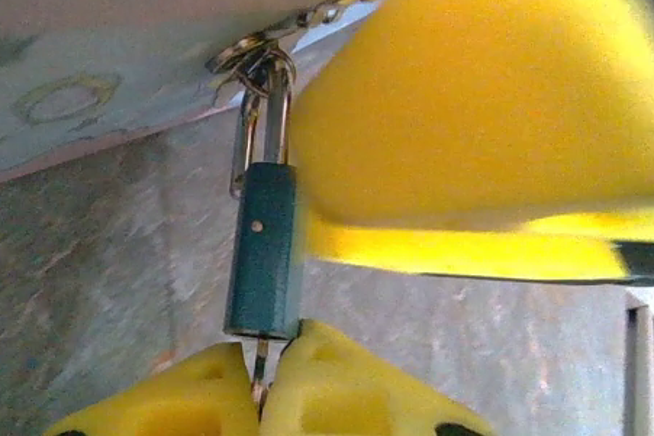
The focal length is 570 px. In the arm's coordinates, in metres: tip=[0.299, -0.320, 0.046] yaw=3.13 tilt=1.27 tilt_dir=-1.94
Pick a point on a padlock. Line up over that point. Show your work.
Padlock: pixel (266, 255)
Where the gripper would land: (262, 361)
Gap right in the picture ≈ -0.015 m
Gap up in the picture ≈ 0.009 m
Picture right, in the arm's axes = (cos(yaw), sin(yaw)) = (cos(3.13), sin(3.13)) = (-1.000, 0.012)
Picture up, in the arm's axes = (-sin(yaw), cos(yaw)) = (-0.012, -1.000)
Move = gap right * picture right + gap up * picture up = -0.015 * (-1.000, 0.012) + 0.009 * (-0.012, -1.000) = (0.015, -0.009) m
Target = tip + move = (0.299, -0.320) + (0.015, -0.009) = (0.314, -0.329) m
Distance to move = sqrt(0.015^2 + (-0.009)^2) = 0.017 m
Lined up before moving (within 0.02 m)? 0.017 < 0.02, so yes
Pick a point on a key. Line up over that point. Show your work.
Key: pixel (260, 358)
Where the gripper would land: (262, 361)
Gap right in the picture ≈ -0.009 m
Gap up in the picture ≈ -0.003 m
Picture right, in the arm's axes = (cos(yaw), sin(yaw)) = (cos(3.13), sin(3.13)) = (-1.000, 0.012)
Picture up, in the arm's axes = (-sin(yaw), cos(yaw)) = (-0.012, -1.000)
Move = gap right * picture right + gap up * picture up = -0.009 * (-1.000, 0.012) + (-0.003) * (-0.012, -1.000) = (0.009, 0.003) m
Target = tip + move = (0.299, -0.320) + (0.009, 0.003) = (0.308, -0.317) m
Distance to move = sqrt(0.009^2 + 0.003^2) = 0.009 m
Lined up before moving (within 0.02 m)? 0.009 < 0.02, so yes
